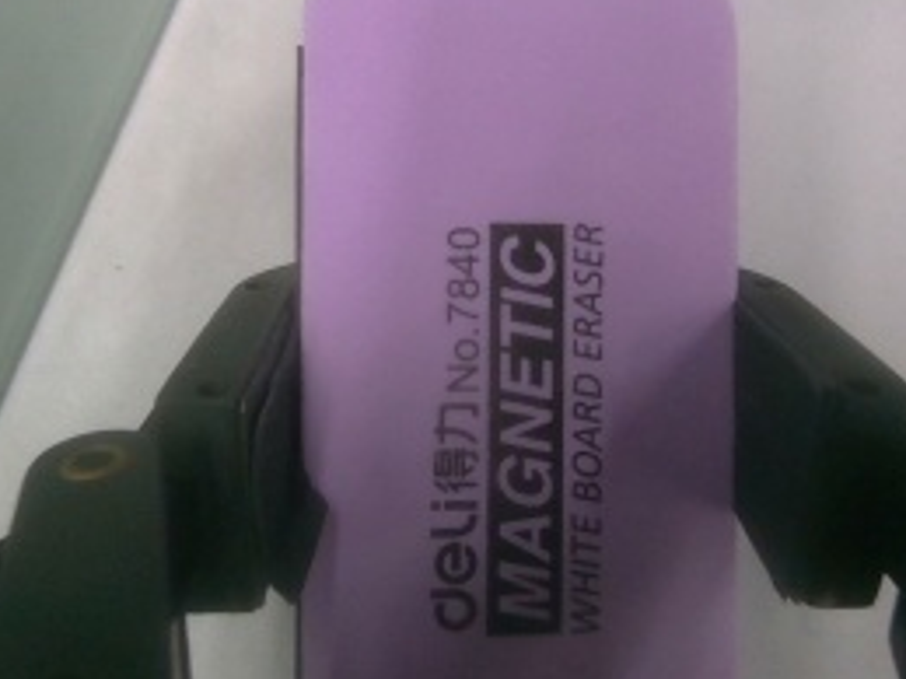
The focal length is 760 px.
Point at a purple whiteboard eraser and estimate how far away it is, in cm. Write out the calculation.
Location: (519, 82)
Opposite edges: (302, 318), (729, 318)
Size in pixels = 729 − 302 = 427 px
True size ≈ 4.7 cm
Depth = focal length × true size / size in pixels = 760 × 4.7 / 427 = 8.4 cm
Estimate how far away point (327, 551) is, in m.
0.081
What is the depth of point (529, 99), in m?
0.084
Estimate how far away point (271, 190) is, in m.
0.133
